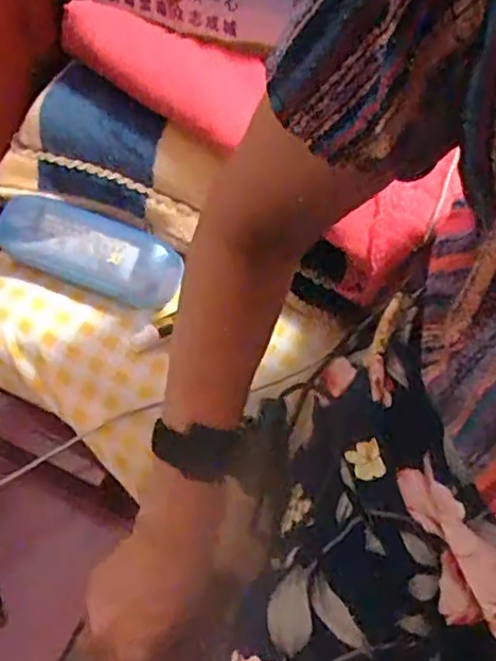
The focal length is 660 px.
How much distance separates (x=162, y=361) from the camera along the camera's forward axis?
0.53 m

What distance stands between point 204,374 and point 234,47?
267 millimetres

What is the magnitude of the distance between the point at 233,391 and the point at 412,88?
25.7cm

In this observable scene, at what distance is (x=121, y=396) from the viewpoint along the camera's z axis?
0.53 meters

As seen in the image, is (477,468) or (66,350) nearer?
(477,468)

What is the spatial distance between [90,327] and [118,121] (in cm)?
17.1

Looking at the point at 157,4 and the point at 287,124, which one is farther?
the point at 157,4

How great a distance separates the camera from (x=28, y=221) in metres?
0.55

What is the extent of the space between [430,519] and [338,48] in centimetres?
27.7

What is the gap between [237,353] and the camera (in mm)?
447

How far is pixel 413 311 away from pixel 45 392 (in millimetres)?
295

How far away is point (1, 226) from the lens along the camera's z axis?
0.55m

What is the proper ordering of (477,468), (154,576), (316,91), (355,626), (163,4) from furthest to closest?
(163,4)
(154,576)
(355,626)
(477,468)
(316,91)

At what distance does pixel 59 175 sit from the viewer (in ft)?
1.84

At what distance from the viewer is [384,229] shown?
1.645 feet

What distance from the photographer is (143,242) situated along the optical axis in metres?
0.54

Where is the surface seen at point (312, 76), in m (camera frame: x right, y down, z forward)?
(0.026, -0.105, 0.266)

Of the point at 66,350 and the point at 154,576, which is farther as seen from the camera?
the point at 66,350

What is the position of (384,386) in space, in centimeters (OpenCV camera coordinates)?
(9.0, 3.6, 43.9)

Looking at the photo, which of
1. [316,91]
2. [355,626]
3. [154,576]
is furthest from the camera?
[154,576]

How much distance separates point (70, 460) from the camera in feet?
1.84

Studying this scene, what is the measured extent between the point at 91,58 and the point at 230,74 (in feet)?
0.38

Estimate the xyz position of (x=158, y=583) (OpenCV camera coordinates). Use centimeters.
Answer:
(-6.0, 16.8, 44.6)
